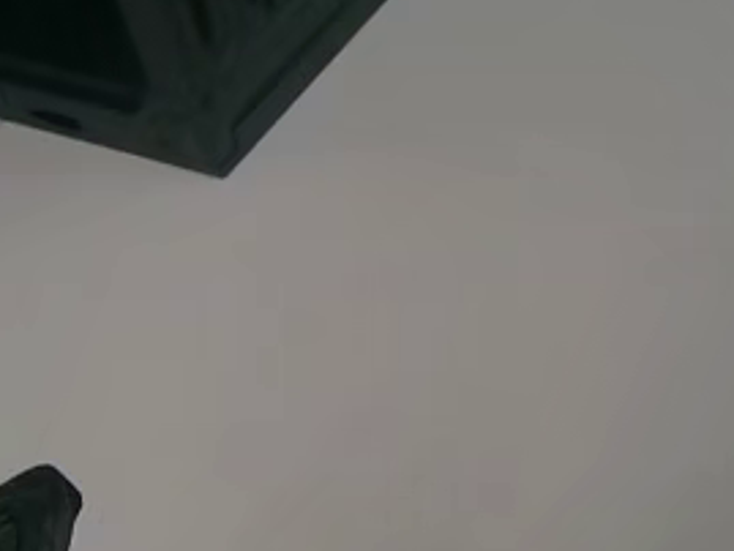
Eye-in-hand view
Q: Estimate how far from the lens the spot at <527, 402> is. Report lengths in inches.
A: 7.8
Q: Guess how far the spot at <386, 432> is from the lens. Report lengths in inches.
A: 7.8
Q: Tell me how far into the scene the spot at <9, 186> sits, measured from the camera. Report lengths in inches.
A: 10.7
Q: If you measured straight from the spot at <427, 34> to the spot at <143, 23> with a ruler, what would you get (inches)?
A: 3.4
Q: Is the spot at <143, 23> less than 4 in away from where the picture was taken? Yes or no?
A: No.
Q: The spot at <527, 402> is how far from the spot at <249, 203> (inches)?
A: 3.6
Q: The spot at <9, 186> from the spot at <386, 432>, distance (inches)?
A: 5.1
